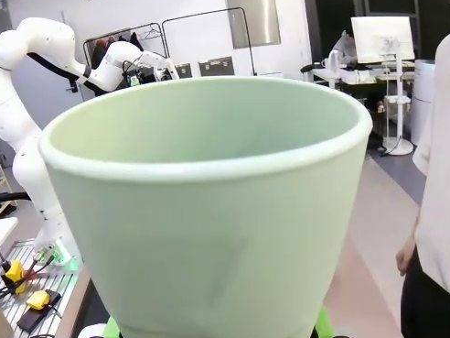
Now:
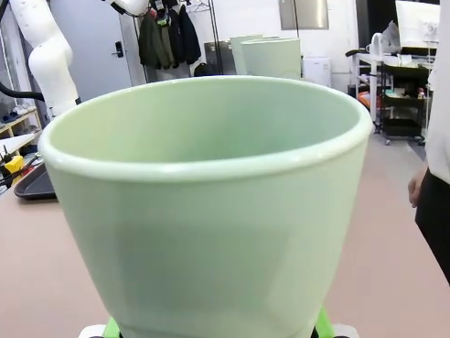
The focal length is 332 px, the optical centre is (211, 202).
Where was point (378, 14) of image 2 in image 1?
[329, 23]
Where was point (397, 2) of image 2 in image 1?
[353, 19]
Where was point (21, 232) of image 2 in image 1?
out of view
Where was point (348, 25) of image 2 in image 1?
[300, 38]
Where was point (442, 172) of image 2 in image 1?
[432, 273]
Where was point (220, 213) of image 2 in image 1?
moved
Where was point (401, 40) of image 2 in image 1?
[359, 56]
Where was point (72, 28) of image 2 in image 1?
[23, 66]
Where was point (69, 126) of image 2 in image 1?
on the gripper
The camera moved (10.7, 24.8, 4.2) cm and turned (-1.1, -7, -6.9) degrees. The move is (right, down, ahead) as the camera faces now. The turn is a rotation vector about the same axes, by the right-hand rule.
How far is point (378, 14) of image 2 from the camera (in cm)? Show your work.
Match in image 1: (329, 23)
Lens distortion: too large to triangulate
Estimated depth: about 349.4 cm
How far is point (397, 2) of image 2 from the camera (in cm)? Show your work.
Match in image 1: (353, 19)
Lens distortion: too large to triangulate
Estimated depth: about 208.5 cm
